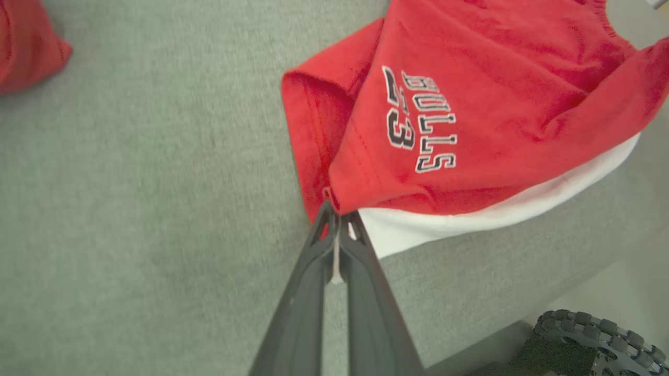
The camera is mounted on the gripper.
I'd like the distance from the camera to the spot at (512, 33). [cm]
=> 17.6 cm
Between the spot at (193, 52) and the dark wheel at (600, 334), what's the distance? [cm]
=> 55.6 cm
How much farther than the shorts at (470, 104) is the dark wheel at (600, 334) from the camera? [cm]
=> 16.9 cm
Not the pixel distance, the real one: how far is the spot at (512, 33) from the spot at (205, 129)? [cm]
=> 21.3 cm
